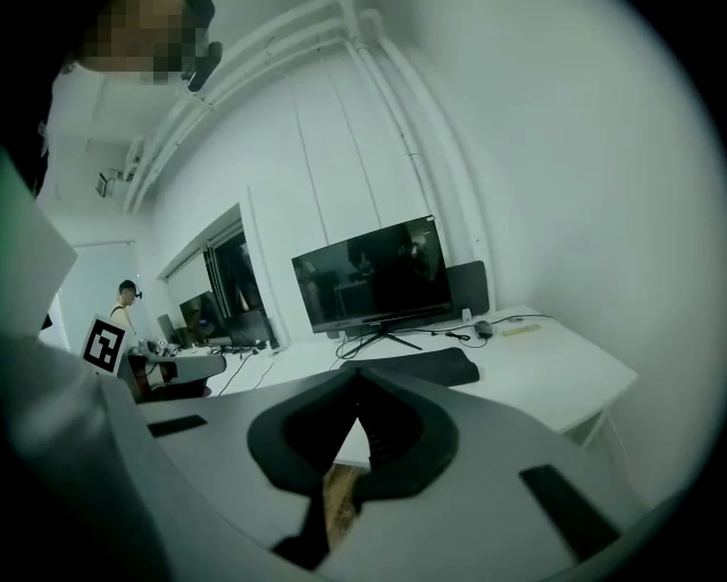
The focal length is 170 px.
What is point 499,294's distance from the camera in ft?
2.349

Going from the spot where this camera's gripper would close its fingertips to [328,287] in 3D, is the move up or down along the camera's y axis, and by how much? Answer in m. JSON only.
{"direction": "up", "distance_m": 0.050}

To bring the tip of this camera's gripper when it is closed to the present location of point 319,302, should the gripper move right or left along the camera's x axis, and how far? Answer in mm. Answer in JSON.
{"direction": "left", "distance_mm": 176}

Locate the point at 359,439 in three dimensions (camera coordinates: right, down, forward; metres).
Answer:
(-0.002, 0.338, 0.306)

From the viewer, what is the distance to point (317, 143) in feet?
2.764

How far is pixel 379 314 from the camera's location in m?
0.689

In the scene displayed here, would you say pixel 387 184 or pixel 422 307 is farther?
pixel 387 184

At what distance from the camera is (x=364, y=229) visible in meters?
0.874

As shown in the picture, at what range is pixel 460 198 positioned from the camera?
2.209 feet

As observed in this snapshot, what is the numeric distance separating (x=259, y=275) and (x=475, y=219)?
1280mm

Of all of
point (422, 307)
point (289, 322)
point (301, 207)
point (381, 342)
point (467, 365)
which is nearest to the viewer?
point (467, 365)

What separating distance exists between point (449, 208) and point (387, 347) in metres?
0.706

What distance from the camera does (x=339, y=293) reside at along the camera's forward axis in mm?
722

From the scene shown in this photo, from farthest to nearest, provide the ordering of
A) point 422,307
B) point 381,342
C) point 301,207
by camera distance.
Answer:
point 301,207 → point 381,342 → point 422,307

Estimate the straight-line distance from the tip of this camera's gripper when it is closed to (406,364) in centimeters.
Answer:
51.2

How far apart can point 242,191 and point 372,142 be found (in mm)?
937

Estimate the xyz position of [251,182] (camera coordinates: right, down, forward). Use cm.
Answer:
(-76.8, -73.2, 98.7)

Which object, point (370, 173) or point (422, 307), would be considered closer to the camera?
point (422, 307)

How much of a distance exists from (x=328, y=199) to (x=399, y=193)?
38.3 centimetres

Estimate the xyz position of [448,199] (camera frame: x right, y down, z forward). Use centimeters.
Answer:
(42.3, -41.9, 72.9)

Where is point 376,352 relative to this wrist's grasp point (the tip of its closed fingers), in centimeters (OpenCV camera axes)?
(7.2, 22.0, 57.0)

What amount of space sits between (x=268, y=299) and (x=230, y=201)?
828mm

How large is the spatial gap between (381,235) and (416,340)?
448 mm

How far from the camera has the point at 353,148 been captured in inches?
31.62

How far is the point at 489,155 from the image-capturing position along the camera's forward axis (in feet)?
2.022

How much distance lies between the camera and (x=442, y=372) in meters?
0.439

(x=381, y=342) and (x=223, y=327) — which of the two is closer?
(x=381, y=342)
